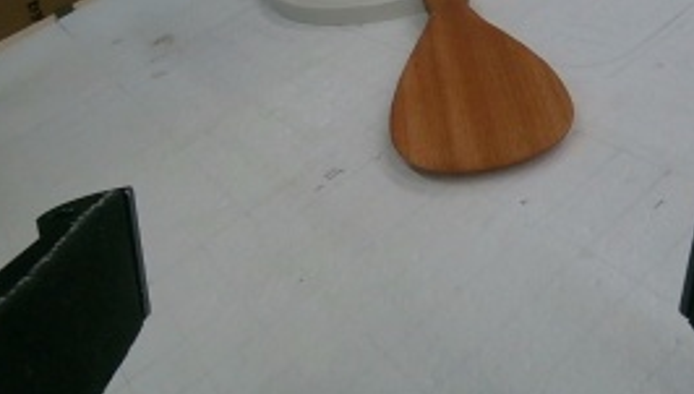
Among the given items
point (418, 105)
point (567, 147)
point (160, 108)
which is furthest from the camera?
point (160, 108)

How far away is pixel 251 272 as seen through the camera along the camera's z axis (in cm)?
22.0

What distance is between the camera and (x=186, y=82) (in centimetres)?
35.4

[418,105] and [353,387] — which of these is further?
[418,105]

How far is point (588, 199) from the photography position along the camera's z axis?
199 millimetres

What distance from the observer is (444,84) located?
0.256 meters

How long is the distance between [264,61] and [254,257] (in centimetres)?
16.3

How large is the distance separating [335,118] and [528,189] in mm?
107

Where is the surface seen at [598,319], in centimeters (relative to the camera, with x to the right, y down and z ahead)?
(7.4, 3.6, 16.6)

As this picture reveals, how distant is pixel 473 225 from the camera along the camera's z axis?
205 mm

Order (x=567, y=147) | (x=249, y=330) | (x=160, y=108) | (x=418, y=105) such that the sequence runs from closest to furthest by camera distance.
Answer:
(x=249, y=330), (x=567, y=147), (x=418, y=105), (x=160, y=108)

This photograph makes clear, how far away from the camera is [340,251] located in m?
0.214

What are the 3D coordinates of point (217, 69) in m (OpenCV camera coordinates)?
(-0.081, -0.081, 0.356)

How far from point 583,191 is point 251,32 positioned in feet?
0.844

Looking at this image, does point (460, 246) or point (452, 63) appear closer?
point (460, 246)

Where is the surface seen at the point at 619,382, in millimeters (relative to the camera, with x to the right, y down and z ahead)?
(73, 50, 151)

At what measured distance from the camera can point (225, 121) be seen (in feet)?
1.008

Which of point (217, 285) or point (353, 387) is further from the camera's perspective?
point (217, 285)

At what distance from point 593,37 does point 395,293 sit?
0.167 meters

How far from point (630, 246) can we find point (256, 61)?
24.5cm

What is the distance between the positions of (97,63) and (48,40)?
109 mm

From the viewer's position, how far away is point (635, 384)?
0.150 m

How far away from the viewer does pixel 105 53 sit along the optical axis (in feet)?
1.404
